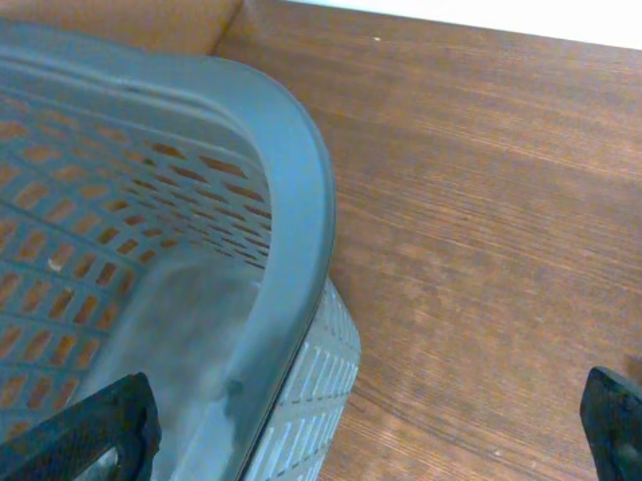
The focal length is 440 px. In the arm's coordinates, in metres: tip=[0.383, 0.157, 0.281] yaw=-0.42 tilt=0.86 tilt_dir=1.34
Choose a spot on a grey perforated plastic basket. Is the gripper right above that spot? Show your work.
Grey perforated plastic basket: pixel (151, 255)
Where the gripper would land: (445, 410)
Gap right in the image ≈ -0.260 m
Gap up in the image ≈ 0.133 m
Image right, in the arm's axes = (cos(yaw), sin(yaw)) = (cos(-0.42), sin(-0.42)) = (0.913, -0.408)
Image up, in the arm's axes = (-sin(yaw), cos(yaw)) = (0.408, 0.913)
Move = gap right × image right + gap up × image up = -0.260 × (0.913, -0.408) + 0.133 × (0.408, 0.913) = (-0.183, 0.228) m
Goal = tip + move = (0.383, 0.157) + (-0.183, 0.228) = (0.200, 0.385) m
Length of the move = √((-0.183)² + 0.228²) = 0.292 m
Lined up (within 0.02 m)? 0.292 ≥ 0.02, so no
